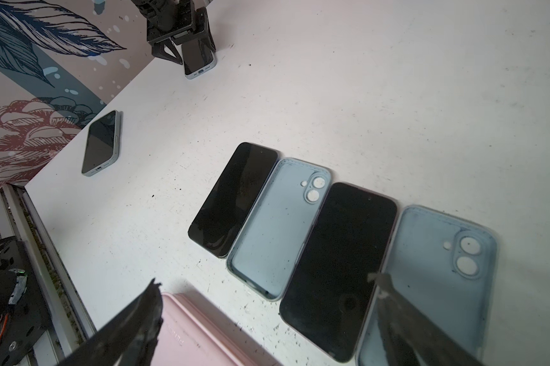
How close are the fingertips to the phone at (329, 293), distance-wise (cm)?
13.5 centimetres
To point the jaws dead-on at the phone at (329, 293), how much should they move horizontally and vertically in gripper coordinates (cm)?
5.8 centimetres right; 10.0 centimetres down
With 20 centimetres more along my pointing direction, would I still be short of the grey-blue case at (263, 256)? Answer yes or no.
no
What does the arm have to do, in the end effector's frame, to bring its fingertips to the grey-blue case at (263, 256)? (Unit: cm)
0.5 centimetres left; 10.1 centimetres down; 11.4 centimetres forward
